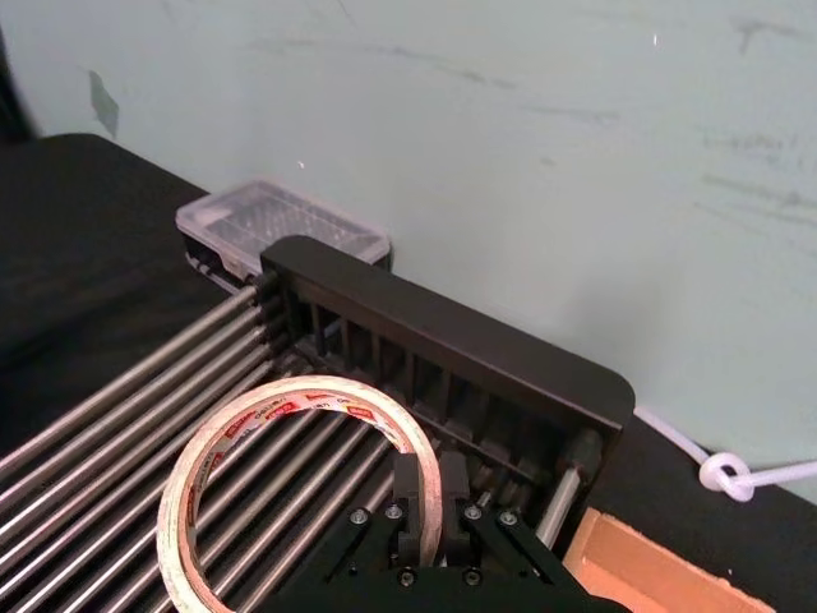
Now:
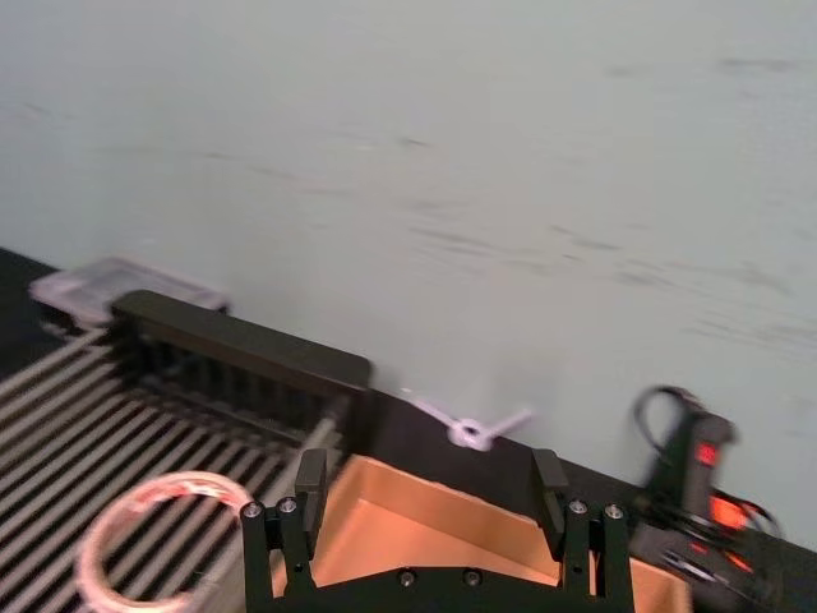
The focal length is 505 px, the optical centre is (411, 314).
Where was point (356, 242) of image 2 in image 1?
[602, 188]
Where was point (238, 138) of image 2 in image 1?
[438, 25]
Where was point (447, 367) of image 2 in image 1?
[705, 378]
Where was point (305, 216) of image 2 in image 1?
[525, 145]
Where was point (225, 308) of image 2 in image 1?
[388, 258]
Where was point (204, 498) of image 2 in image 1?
hidden
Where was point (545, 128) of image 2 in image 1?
out of view
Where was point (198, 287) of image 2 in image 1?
[358, 228]
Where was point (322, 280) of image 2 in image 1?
[531, 236]
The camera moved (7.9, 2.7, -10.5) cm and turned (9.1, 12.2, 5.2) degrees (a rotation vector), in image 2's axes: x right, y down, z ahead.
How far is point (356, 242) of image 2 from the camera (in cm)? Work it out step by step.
Same point in image 1: (602, 188)
Lens distortion: small
Corrected for the turn = (602, 188) rotated by (-9.1, -12.2, -5.2) degrees = (476, 264)
Shift in x = 476 - 356 = 120 px
Pixels from centre = 476 - 411 = 65 px
Depth = (focal length · move right - pixels from centre · move ahead) / shift = (505 · 7.9 - 65 · (-10.5)) / 120 = (3989.5 - (-682.5)) / 120 = 4672 / 120 = 38.9 cm
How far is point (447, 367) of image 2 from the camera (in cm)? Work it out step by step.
Same point in image 1: (705, 378)
Lens distortion: small
Corrected for the turn = (705, 378) rotated by (-9.1, -12.2, -5.2) degrees = (589, 431)
Shift in x = 589 - 447 = 142 px
Pixels from centre = 589 - 411 = 178 px
Depth = (focal length · move right - pixels from centre · move ahead) / shift = (505 · 7.9 - 178 · (-10.5)) / 142 = (3989.5 - (-1869)) / 142 = 5858.5 / 142 = 41.3 cm
